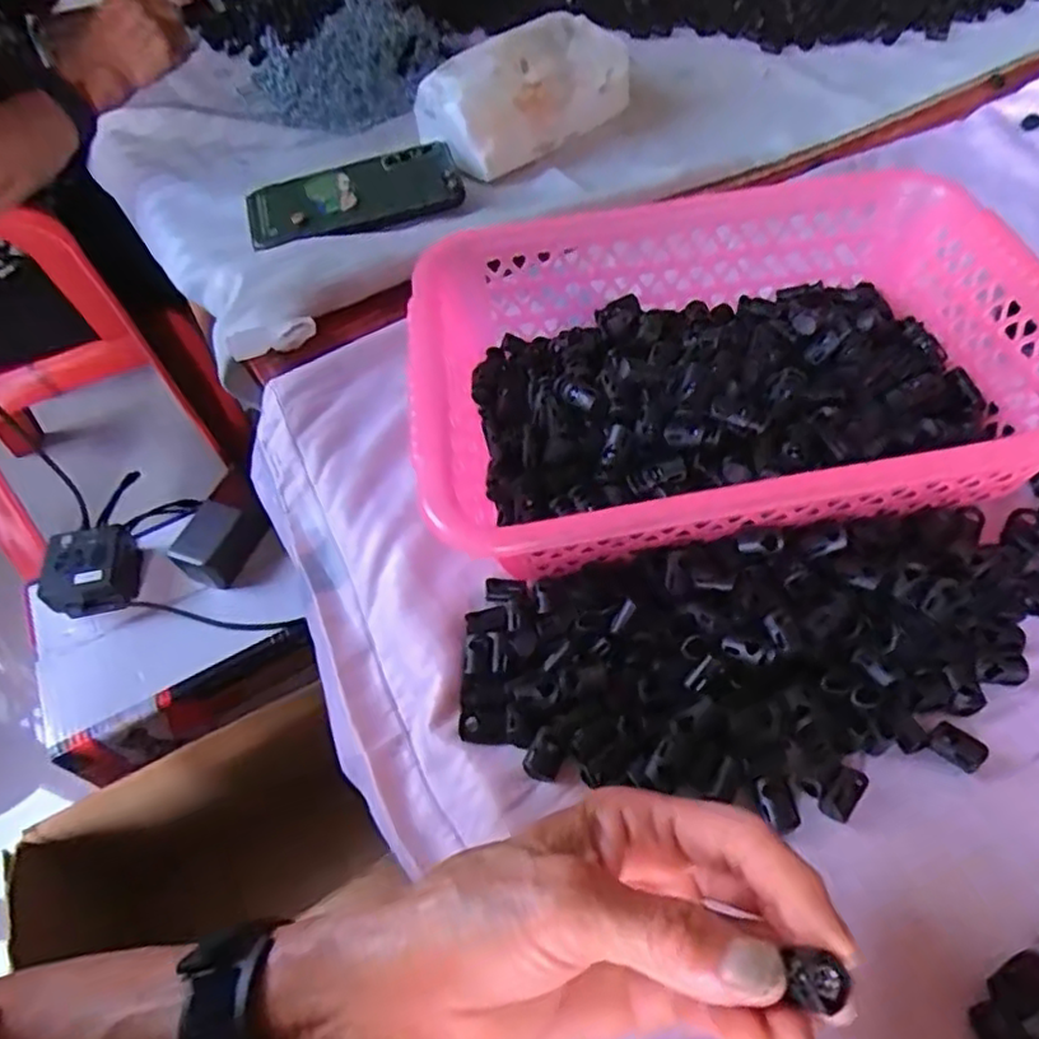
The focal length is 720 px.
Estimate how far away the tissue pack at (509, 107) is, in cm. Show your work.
Endpoints: (422, 143), (625, 42)
Actual size ≈ 18.3 cm
Size in the image = sqrt((625 - 422)^2 + (143 - 42)^2) = 227 px
Depth = focal length * actual size / size in the image = 720 * 18.3 / 227 = 58.0 cm
